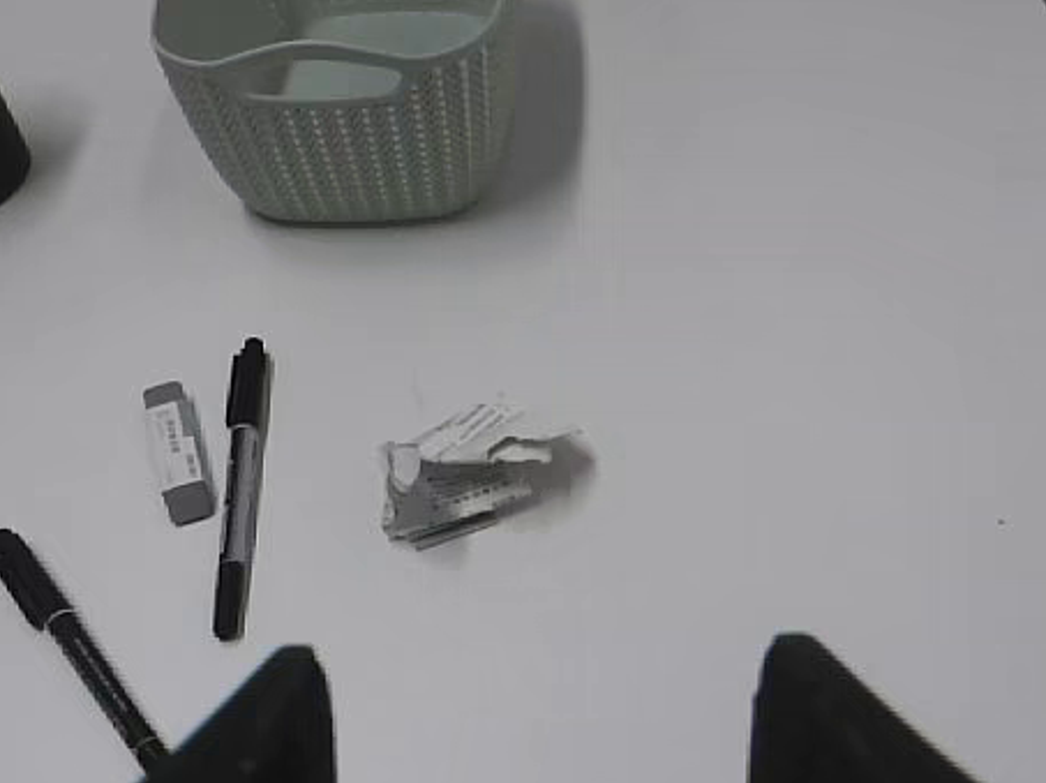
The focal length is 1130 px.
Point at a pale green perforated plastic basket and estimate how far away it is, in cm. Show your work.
Location: (349, 123)
Edge pixels: (178, 102), (511, 102)
Size in pixels = 511 - 178 = 333 px
Real size ~ 13.6 cm
Depth = focal length * real size / size in pixels = 1130 * 13.6 / 333 = 46.2 cm
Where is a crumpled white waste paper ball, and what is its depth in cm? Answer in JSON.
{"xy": [467, 470], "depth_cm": 40.9}
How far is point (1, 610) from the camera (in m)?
0.400
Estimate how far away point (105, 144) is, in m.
0.567
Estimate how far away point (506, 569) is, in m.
0.398
